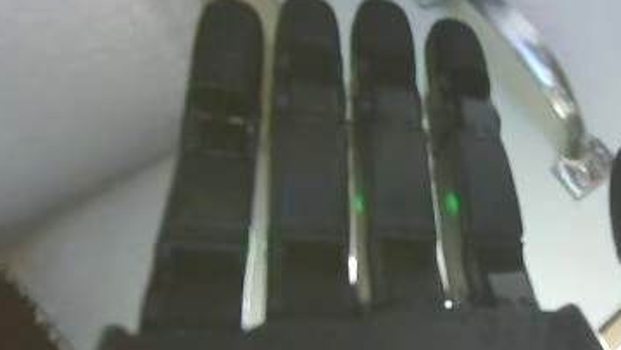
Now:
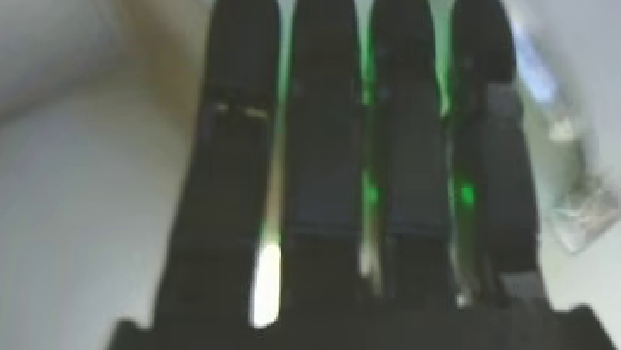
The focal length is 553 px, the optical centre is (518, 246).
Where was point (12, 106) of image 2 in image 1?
[152, 144]
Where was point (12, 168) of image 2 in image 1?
[149, 194]
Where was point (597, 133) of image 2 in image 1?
[595, 107]
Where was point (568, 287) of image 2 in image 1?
[576, 227]
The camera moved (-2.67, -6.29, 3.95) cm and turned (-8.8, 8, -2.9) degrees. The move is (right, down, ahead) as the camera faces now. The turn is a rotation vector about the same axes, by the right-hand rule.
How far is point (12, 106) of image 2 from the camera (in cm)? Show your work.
Same point in image 1: (152, 144)
Lens distortion: too large to triangulate
Estimated depth ≈ 28.0 cm
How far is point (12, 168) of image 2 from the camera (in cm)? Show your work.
Same point in image 1: (149, 194)
Lens distortion: too large to triangulate
Estimated depth ≈ 29.2 cm
